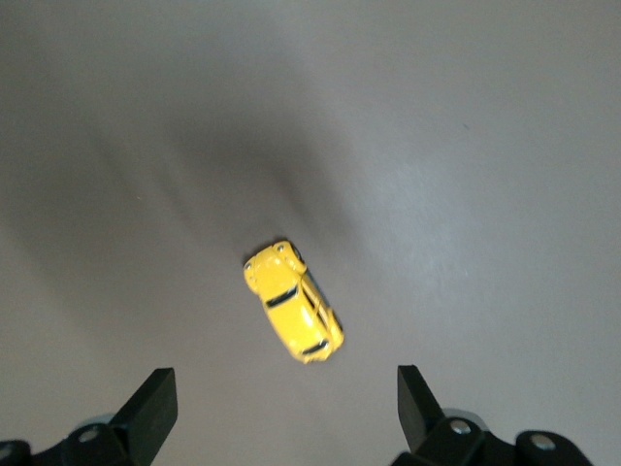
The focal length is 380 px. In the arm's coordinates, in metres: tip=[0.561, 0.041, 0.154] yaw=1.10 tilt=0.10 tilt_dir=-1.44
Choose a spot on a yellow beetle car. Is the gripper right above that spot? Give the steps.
Yellow beetle car: pixel (277, 276)
Going straight down, the gripper lands at: (311, 282)
Offset right in the picture ~ -0.025 m
Offset up in the picture ~ 0.009 m
Picture right, in the arm's axes = (cos(yaw), sin(yaw)) = (cos(1.10), sin(1.10)) = (0.454, 0.891)
Picture up, in the arm's axes = (-sin(yaw), cos(yaw)) = (-0.891, 0.454)
Move = offset right * picture right + offset up * picture up = -0.025 * (0.454, 0.891) + 0.009 * (-0.891, 0.454) = (-0.019, -0.018) m
Goal = tip + move = (0.561, 0.041) + (-0.019, -0.018) = (0.542, 0.023) m
Length of the move = sqrt((-0.019)**2 + (-0.018)**2) = 0.026 m
Lined up (within 0.02 m)? 0.026 >= 0.02, so no
